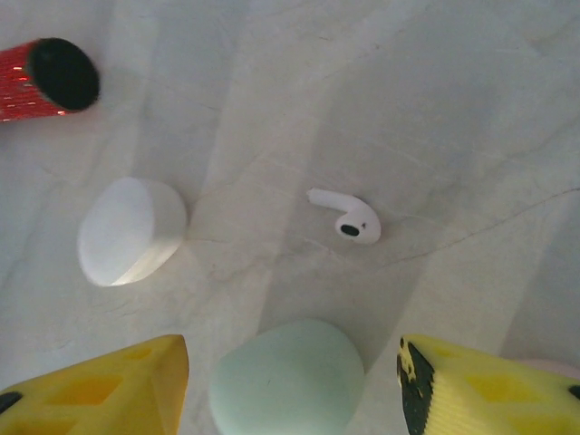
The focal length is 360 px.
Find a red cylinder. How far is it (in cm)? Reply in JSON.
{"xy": [49, 79], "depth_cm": 18.3}
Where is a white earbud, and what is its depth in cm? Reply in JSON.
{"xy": [359, 226], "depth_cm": 11.9}
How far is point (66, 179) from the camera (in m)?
0.224
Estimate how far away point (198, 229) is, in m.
0.171
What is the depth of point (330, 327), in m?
0.131
